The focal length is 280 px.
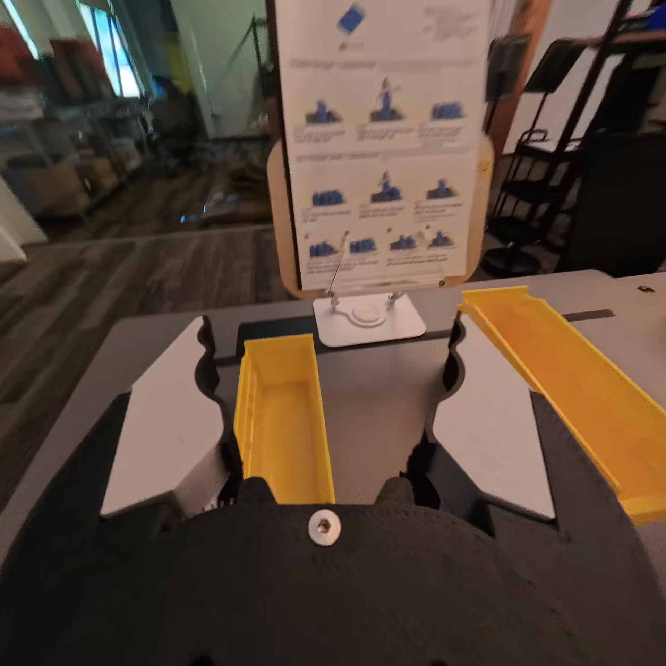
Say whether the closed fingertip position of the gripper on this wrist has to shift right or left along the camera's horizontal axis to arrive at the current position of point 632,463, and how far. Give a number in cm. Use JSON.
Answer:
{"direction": "right", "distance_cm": 31.2}

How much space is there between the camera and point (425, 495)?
1.187 feet

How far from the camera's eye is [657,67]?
79.12 inches

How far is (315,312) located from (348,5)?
45.9 cm

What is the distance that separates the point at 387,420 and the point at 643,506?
272 mm

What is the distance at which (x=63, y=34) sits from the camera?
12.657 feet

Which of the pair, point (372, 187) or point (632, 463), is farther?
point (372, 187)

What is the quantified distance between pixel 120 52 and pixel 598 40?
6.38m

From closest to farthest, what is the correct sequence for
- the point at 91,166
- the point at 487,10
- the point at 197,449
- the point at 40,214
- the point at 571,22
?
the point at 197,449 → the point at 487,10 → the point at 40,214 → the point at 91,166 → the point at 571,22

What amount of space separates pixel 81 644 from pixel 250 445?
34.4 cm

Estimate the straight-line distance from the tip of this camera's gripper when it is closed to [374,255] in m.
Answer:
0.33

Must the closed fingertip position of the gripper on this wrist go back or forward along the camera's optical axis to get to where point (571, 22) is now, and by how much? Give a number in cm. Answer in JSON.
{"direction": "forward", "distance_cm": 328.1}

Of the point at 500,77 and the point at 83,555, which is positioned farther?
the point at 500,77

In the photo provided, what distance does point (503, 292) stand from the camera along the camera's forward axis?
437 millimetres

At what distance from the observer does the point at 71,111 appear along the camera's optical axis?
2.72 meters

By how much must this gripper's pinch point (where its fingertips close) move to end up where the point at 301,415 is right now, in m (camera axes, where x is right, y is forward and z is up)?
(-0.050, 0.294, -0.146)

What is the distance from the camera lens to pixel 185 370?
9.2cm

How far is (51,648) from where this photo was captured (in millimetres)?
40

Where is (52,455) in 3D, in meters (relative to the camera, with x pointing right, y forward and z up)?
(-0.405, 0.403, -0.177)

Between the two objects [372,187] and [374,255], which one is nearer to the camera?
[372,187]

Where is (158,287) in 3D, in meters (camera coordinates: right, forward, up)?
(-1.258, 2.009, 0.325)

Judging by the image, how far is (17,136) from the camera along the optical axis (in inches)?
94.76

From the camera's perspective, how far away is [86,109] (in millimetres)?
2950

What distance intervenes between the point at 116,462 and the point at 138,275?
8.408 ft

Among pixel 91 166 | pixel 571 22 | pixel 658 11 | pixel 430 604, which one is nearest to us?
pixel 430 604

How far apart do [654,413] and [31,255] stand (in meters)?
3.70

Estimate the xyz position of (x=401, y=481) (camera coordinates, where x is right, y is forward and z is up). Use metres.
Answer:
(0.015, 0.061, -0.032)
